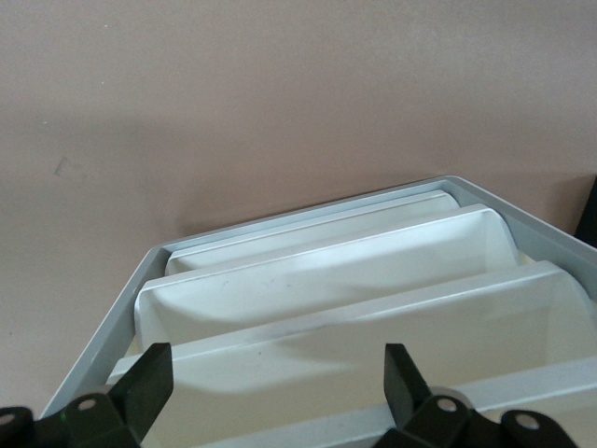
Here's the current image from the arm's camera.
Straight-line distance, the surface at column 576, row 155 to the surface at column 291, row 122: 10.2 inches.
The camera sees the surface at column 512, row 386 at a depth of 5.5 inches.
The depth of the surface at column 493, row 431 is 4.0 inches.
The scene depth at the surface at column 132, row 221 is 13.2 inches.
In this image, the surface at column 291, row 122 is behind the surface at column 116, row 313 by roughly 2.8 inches.
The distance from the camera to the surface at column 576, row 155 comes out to 12.8 inches.
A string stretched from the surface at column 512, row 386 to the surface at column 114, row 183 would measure 12.8 inches.
